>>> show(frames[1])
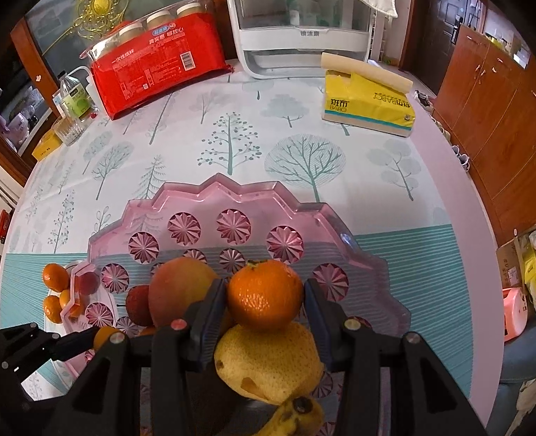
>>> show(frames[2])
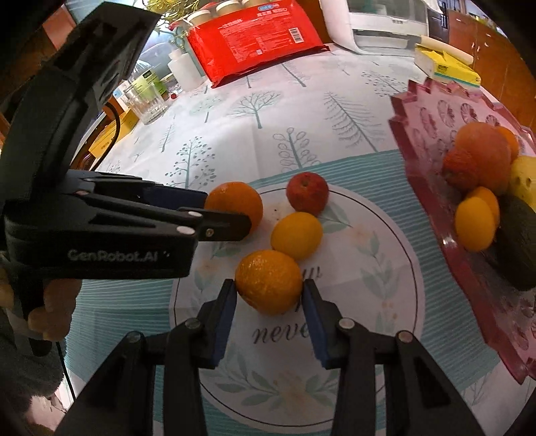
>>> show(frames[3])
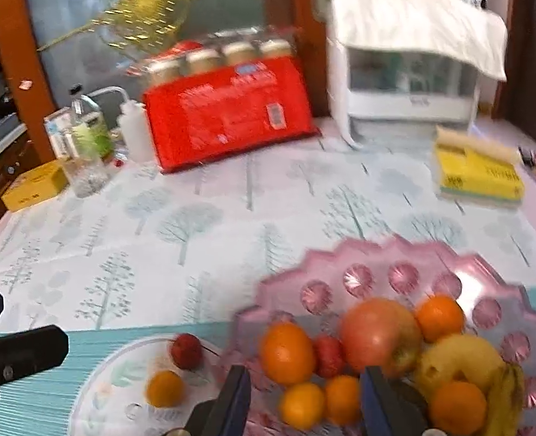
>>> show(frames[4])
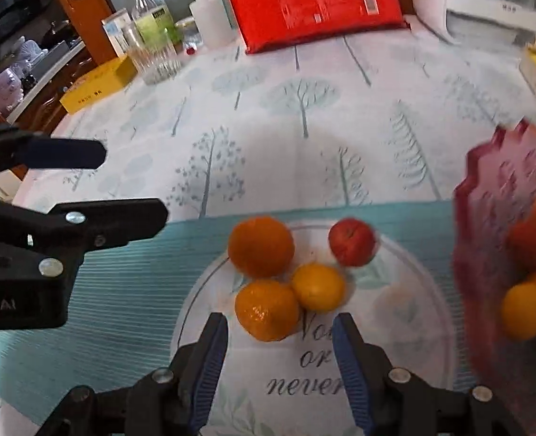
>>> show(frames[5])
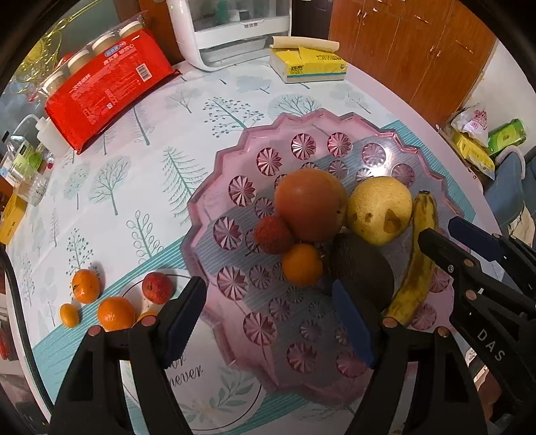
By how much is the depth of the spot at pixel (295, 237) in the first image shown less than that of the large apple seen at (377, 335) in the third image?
3 inches
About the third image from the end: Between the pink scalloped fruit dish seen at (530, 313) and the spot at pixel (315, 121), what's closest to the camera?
the pink scalloped fruit dish seen at (530, 313)
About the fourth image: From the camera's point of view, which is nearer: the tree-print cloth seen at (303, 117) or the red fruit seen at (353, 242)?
the red fruit
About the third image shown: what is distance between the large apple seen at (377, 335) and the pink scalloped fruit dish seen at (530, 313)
6 inches
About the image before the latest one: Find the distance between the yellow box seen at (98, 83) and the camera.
19 inches
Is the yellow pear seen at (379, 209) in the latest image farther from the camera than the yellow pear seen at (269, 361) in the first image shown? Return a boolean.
true
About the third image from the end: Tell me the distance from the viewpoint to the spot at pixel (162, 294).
15 inches
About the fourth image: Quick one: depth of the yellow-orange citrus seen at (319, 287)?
7 inches
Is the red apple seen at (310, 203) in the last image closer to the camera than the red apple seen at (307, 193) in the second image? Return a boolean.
false
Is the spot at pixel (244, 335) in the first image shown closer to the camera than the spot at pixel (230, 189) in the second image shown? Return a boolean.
true
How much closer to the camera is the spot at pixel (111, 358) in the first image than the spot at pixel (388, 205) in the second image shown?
4 inches
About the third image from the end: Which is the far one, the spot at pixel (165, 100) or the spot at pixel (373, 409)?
the spot at pixel (165, 100)
